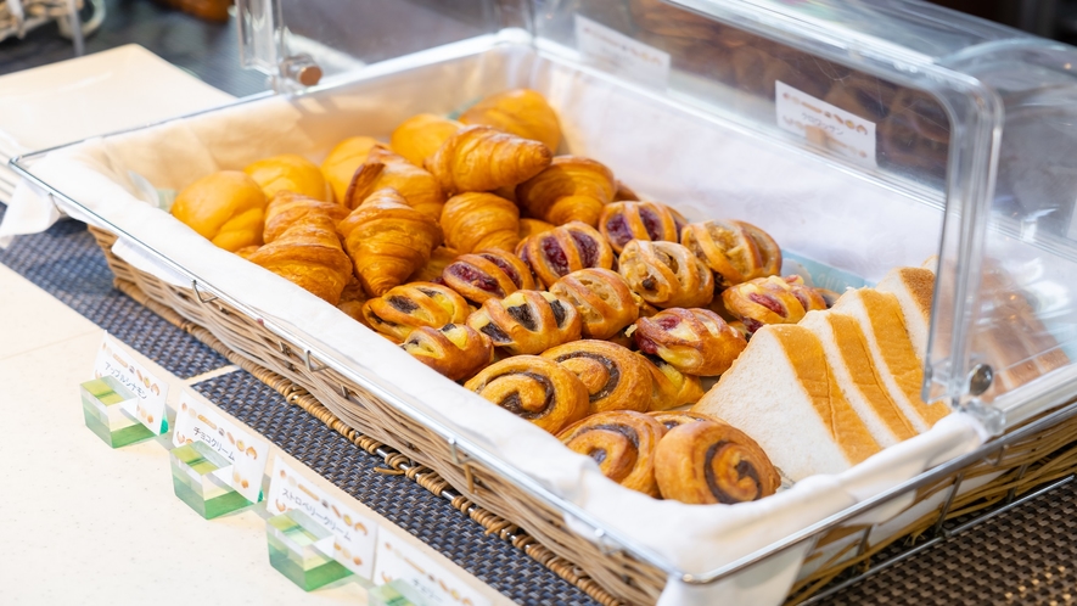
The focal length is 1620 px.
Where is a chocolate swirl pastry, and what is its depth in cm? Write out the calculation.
Location: (712, 465)
Endpoints: (655, 456), (780, 478)
Size in the image = sqrt((780 - 655)^2 + (478 - 456)^2) = 127 px
Physical size: about 7.3 cm
Distance from the camera = focal length * physical size / size in the image = 1620 * 7.3 / 127 = 93.1 cm
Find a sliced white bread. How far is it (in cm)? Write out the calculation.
Location: (790, 403)
Endpoints: (739, 357), (853, 464)
Size in the image = sqrt((853 - 739)^2 + (464 - 357)^2) = 156 px
Physical size: about 9.8 cm
Distance from the camera = focal length * physical size / size in the image = 1620 * 9.8 / 156 = 101.8 cm
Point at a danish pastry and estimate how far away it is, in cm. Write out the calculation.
Location: (533, 391)
Endpoints: (475, 375), (587, 407)
Size in the image = sqrt((587 - 475)^2 + (407 - 375)^2) = 116 px
Physical size: about 7.2 cm
Distance from the camera = focal length * physical size / size in the image = 1620 * 7.2 / 116 = 100.6 cm
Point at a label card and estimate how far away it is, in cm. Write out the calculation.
Location: (327, 515)
Endpoints: (273, 471), (372, 559)
Size in the image = sqrt((372 - 273)^2 + (559 - 471)^2) = 132 px
Physical size: about 7.8 cm
Distance from the camera = focal length * physical size / size in the image = 1620 * 7.8 / 132 = 95.7 cm
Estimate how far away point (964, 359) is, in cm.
91.5
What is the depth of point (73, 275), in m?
1.308
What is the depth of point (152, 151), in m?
1.291
